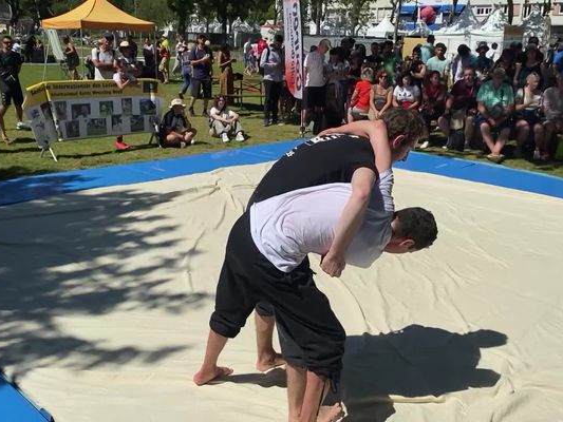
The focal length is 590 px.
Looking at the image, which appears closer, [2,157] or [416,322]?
[416,322]

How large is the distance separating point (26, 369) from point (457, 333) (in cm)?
242

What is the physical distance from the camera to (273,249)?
236 centimetres

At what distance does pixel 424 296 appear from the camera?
4.04m

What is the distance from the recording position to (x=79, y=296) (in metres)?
3.82

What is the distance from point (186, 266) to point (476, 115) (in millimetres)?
6362

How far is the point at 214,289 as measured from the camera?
13.3 feet

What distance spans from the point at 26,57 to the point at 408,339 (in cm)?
2682

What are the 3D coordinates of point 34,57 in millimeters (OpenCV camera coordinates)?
(-11215, -6974, 26755)

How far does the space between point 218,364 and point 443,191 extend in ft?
13.6

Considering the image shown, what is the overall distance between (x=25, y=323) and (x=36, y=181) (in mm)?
3335

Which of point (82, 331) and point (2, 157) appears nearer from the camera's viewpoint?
point (82, 331)

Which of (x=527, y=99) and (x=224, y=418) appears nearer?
(x=224, y=418)

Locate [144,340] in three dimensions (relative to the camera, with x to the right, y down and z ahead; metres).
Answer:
(-0.78, 0.73, 3.34)

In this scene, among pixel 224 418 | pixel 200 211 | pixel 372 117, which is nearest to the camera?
pixel 224 418

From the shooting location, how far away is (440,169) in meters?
7.83

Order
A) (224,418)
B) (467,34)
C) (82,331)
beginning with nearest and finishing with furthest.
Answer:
1. (224,418)
2. (82,331)
3. (467,34)

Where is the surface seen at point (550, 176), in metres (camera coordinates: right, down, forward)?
(3.42, -0.44, 7.58)

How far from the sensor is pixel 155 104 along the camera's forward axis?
8.85 meters

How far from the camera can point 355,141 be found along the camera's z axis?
7.79ft

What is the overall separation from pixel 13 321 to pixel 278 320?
1.85 metres

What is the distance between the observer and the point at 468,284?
4271 millimetres

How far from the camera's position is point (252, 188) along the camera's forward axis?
6.36 metres
